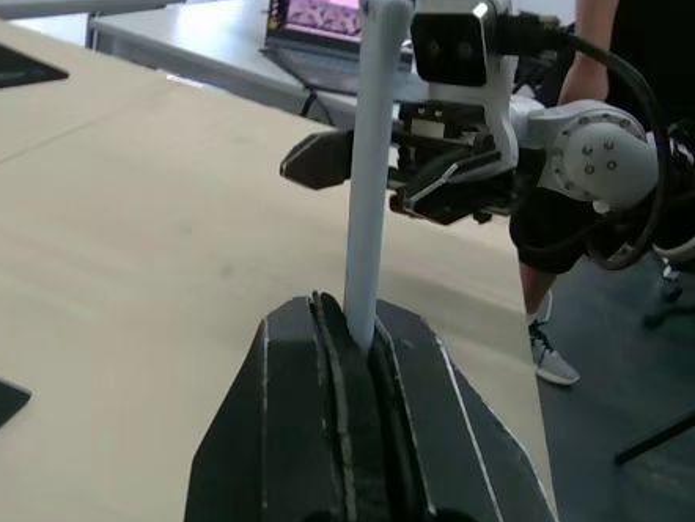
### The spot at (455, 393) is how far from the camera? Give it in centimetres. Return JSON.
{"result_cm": 7.0}

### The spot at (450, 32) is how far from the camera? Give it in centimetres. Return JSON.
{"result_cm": 31.2}

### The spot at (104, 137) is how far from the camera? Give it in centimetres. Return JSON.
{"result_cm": 49.7}

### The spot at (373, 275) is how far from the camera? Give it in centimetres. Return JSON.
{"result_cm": 7.6}

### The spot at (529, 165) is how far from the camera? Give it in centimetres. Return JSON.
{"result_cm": 36.2}

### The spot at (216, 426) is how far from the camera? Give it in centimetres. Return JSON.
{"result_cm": 6.7}

